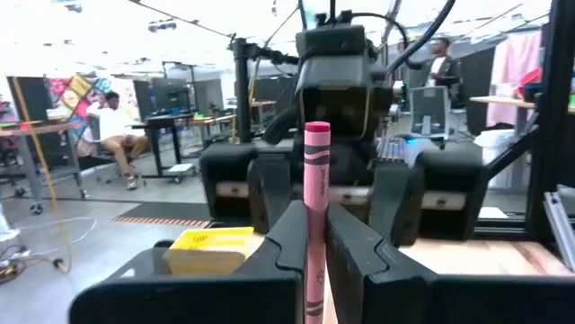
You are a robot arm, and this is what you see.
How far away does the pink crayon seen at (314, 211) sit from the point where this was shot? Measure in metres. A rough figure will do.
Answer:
0.10
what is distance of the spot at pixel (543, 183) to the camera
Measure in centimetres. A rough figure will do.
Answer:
55
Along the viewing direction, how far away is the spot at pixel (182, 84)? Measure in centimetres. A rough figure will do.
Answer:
472
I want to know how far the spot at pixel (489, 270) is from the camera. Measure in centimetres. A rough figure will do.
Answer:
51
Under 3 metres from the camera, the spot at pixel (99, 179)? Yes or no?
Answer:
No.
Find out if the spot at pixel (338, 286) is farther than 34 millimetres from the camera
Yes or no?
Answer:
Yes.
